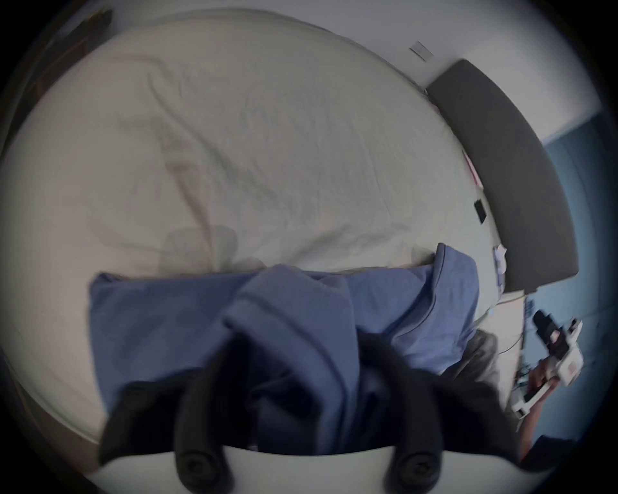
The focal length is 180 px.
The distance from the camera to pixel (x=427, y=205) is 23.9 centimeters.
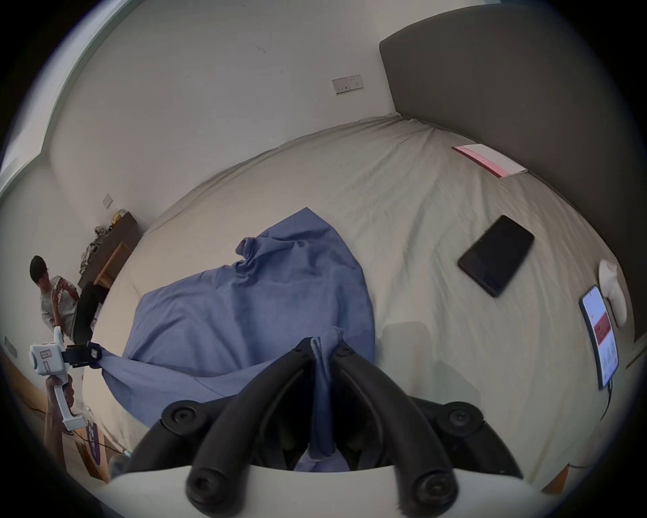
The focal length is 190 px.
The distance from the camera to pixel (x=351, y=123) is 94.8 centimeters.
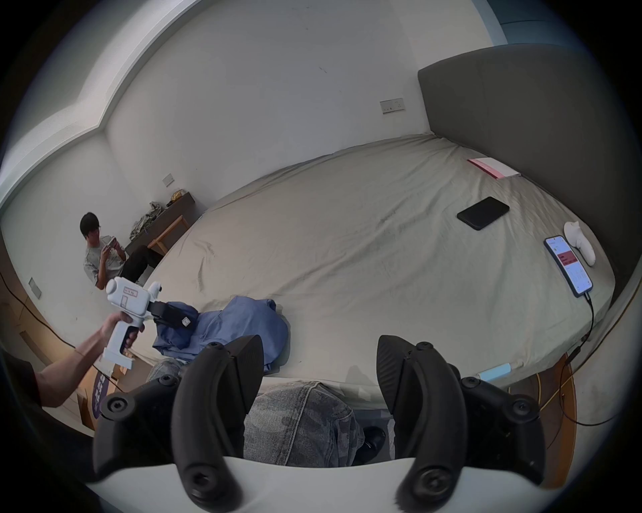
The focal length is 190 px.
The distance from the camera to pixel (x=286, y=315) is 36.1 centimeters.
